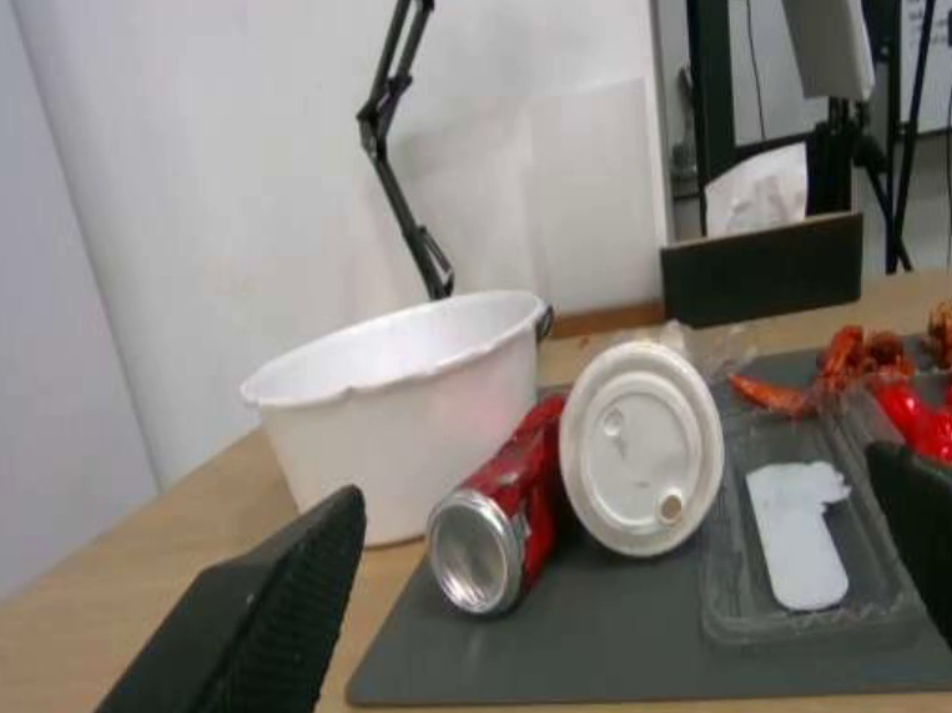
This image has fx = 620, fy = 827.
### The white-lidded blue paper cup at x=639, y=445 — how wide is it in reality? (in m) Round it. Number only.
0.09

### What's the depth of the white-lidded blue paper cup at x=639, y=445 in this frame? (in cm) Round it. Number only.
33

